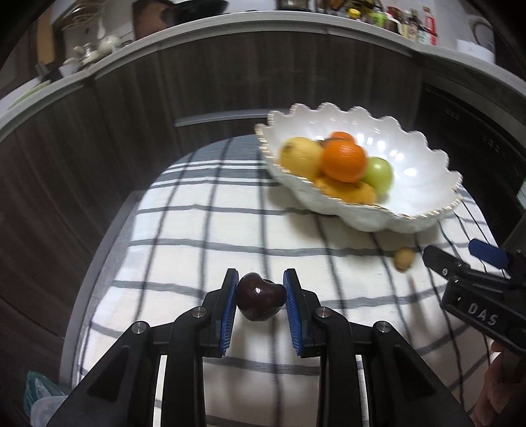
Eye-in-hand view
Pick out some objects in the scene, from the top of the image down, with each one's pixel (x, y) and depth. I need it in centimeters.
1. orange fruit: [337, 135], 27.3 cm
2. yellow fruit: [301, 156], 19.1 cm
3. orange fruit: [342, 160], 16.2 cm
4. green apple: [379, 174], 20.0 cm
5. white scalloped bowl: [423, 191], 22.0 cm
6. yellow fruit: [359, 192], 17.9 cm
7. small brown nut: [404, 257], 15.8 cm

